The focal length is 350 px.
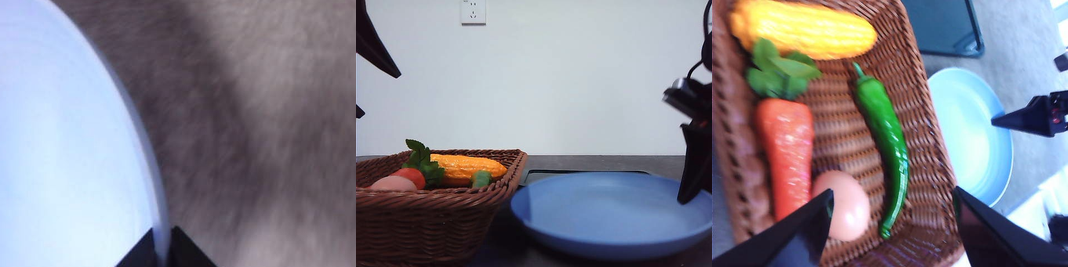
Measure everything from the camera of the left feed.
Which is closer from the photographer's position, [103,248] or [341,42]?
[341,42]

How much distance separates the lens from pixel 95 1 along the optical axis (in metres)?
0.16

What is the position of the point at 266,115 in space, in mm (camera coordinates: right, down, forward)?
(31, -6, 128)

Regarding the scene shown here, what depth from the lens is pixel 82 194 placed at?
150mm

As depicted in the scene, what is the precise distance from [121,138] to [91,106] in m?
0.02

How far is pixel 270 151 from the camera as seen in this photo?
128 mm

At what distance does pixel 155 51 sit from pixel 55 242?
0.10 m

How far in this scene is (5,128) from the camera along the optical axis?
170 millimetres

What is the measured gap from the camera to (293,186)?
0.13 meters

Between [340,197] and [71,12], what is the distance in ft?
0.44

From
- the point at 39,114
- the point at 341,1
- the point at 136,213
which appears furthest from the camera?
the point at 39,114

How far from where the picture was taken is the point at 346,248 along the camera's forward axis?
4.71 inches

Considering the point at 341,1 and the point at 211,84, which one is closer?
the point at 341,1

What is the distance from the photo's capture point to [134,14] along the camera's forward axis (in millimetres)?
149

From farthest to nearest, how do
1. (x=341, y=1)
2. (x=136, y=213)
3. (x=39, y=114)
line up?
1. (x=39, y=114)
2. (x=136, y=213)
3. (x=341, y=1)

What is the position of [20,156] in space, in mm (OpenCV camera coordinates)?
(-76, 11, 168)

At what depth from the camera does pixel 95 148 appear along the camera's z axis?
143mm

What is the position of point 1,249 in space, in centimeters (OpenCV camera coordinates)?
(-9.4, 6.2, 18.3)

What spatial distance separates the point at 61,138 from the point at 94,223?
39 mm

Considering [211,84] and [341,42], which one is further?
[211,84]

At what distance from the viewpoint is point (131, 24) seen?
15.0cm

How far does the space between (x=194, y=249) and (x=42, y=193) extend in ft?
0.30
